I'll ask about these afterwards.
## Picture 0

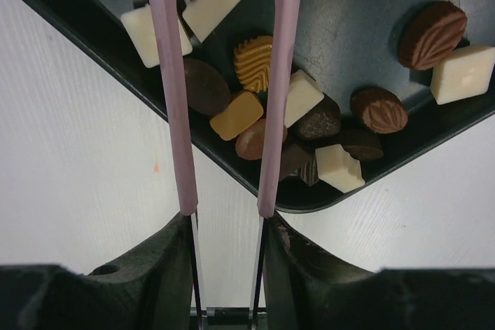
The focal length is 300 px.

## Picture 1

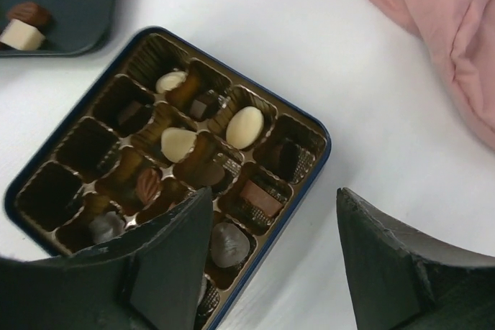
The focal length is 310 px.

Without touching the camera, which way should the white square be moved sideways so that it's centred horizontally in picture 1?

right

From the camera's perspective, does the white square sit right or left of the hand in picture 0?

right

